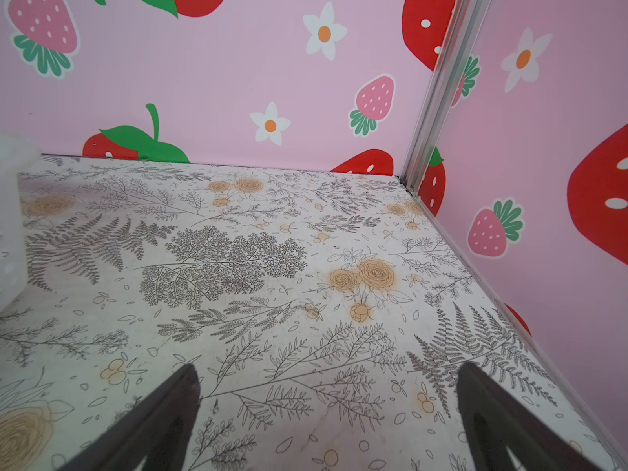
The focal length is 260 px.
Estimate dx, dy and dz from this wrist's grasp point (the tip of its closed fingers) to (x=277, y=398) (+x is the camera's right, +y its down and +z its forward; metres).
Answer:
(-0.029, 0.056, 0.090)

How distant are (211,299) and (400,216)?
0.882 feet

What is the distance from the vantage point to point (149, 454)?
0.077m

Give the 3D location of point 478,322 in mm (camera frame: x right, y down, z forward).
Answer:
(163, 80, 253)

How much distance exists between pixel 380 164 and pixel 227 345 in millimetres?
416

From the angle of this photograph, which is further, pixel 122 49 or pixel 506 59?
pixel 122 49

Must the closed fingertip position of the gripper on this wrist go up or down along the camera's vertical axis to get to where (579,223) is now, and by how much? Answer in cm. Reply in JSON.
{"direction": "up", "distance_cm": 6.0}

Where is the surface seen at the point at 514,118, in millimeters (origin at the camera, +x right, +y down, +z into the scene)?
(249, -136, 311)

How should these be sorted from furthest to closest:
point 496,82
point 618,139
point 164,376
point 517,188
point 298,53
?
1. point 298,53
2. point 496,82
3. point 517,188
4. point 618,139
5. point 164,376

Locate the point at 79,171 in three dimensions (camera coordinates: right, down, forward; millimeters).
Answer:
(-305, -79, 362)

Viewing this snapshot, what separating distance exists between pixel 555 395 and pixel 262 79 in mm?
479

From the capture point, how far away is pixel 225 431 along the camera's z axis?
0.169 meters

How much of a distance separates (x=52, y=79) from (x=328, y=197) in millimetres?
396

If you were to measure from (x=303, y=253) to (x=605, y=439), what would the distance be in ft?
0.940

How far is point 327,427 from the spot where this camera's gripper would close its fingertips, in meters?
0.106

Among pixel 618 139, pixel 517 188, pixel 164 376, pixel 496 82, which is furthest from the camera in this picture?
pixel 496 82

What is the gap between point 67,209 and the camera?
305mm

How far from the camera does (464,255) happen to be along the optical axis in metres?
0.393

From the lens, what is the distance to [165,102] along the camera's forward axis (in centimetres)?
39.9

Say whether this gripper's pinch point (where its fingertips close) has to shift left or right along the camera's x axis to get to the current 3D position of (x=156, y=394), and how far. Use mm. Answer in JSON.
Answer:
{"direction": "left", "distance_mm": 51}

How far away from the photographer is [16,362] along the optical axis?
186mm

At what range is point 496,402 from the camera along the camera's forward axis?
7.2cm

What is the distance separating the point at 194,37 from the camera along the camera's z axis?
0.361 metres

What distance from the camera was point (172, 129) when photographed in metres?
0.421

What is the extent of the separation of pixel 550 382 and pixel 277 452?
9.00 inches

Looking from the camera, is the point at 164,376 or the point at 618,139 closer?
the point at 164,376
